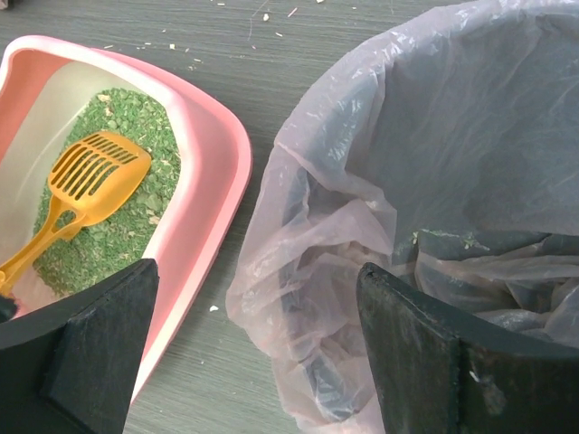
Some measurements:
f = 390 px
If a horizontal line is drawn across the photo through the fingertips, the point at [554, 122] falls above it.
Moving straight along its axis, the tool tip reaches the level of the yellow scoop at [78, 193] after 211 millimeters.
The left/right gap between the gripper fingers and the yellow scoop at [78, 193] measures 194 millimeters to the left.
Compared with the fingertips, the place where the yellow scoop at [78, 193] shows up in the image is higher.
